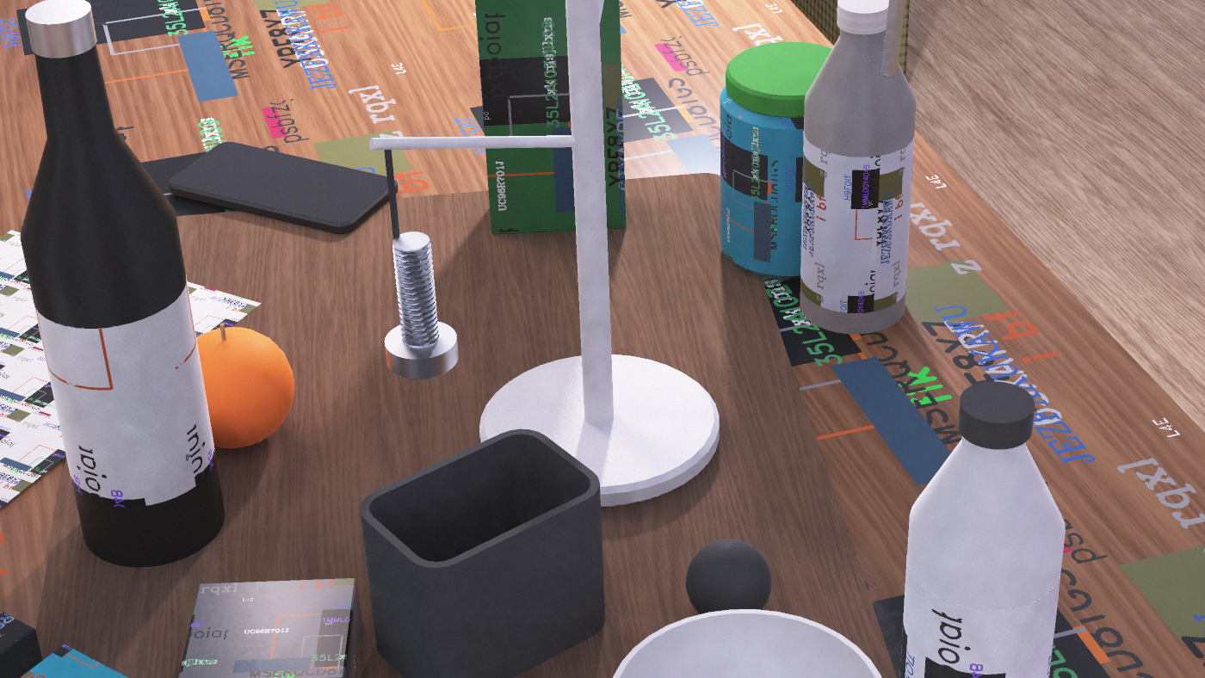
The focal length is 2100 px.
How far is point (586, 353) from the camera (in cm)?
115.3
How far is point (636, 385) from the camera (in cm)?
121.1
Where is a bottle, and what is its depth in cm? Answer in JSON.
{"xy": [114, 317], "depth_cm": 102.4}
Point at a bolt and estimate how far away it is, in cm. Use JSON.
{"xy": [419, 325], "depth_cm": 108.6}
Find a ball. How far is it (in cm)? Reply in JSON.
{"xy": [728, 577], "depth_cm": 102.7}
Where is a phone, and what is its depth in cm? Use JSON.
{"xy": [283, 187], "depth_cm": 143.6}
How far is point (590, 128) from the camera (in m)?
1.076
